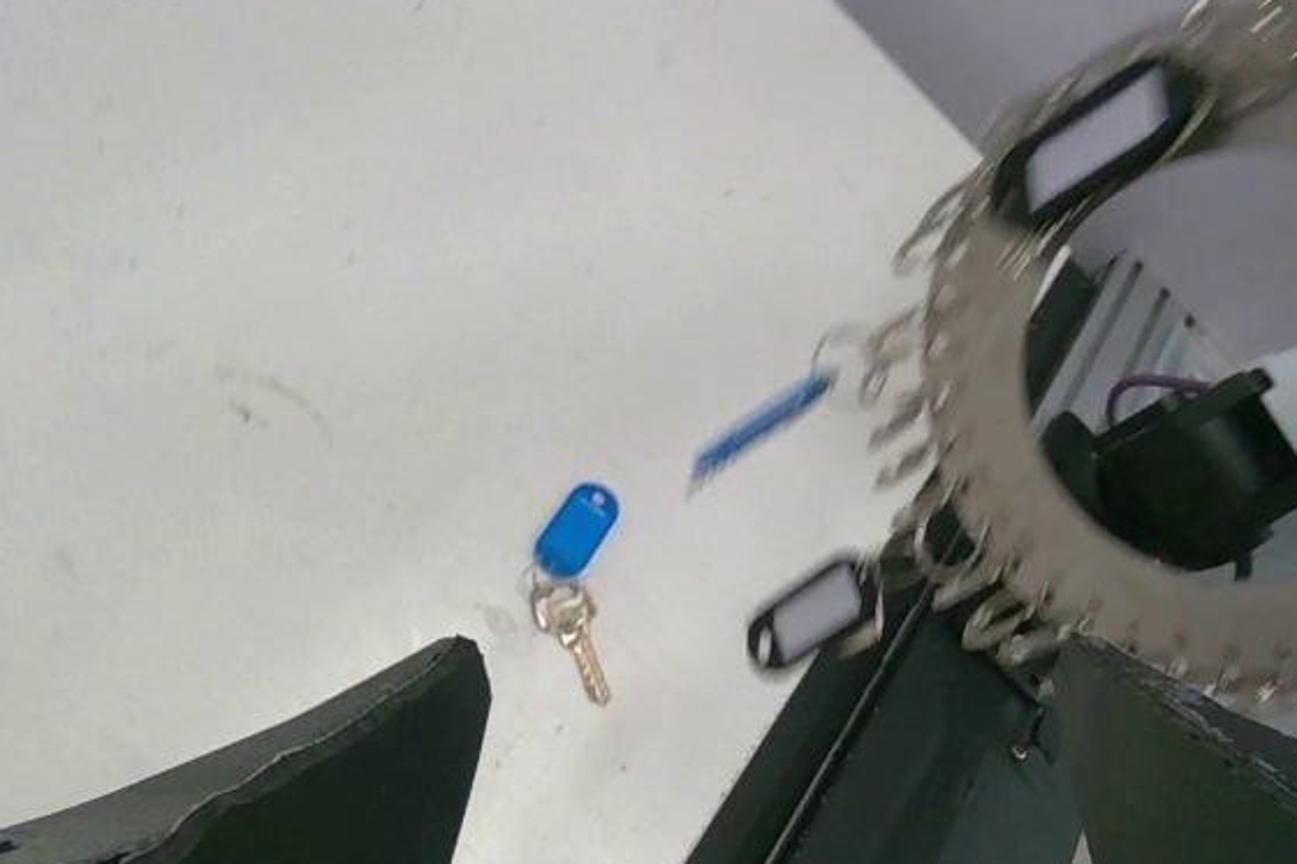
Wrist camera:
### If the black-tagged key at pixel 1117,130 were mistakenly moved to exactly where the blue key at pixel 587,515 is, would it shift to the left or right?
Left

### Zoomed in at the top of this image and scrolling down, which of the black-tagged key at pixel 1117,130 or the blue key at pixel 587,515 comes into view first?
The black-tagged key

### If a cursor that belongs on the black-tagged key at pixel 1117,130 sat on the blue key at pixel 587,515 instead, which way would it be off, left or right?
Left

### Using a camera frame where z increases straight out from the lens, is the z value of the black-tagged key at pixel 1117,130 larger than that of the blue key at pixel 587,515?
No

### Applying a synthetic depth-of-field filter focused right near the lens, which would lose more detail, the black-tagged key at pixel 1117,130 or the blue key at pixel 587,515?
The blue key

